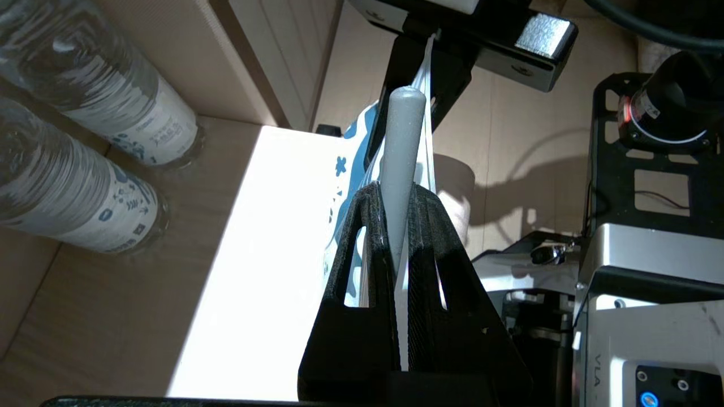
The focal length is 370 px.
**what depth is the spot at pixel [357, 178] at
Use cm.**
20.3 centimeters

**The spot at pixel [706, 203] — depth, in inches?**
16.9 inches

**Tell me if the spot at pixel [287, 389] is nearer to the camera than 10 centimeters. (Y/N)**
N

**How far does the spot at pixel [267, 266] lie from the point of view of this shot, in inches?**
12.3 inches

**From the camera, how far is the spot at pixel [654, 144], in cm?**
44.9 centimeters

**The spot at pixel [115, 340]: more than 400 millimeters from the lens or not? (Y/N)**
N

